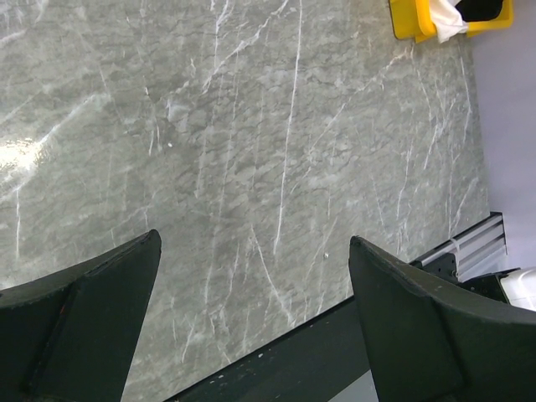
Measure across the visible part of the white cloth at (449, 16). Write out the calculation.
Actual span ~ 3.4 cm
Edge pixels: (433, 22), (459, 14)
Apparent span = sqrt((459 - 433)**2 + (22 - 14)**2) = 27 px
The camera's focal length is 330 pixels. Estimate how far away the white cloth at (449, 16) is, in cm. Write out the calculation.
Distance = focal length * actual span / apparent span = 330 * 3.4 / 27 = 41.6 cm
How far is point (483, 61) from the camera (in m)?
0.60
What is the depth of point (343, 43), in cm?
44.1
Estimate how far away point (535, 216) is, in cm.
62.3
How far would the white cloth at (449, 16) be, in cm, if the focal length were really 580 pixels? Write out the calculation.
Distance = focal length * actual span / apparent span = 580 * 3.4 / 27 = 73.0 cm
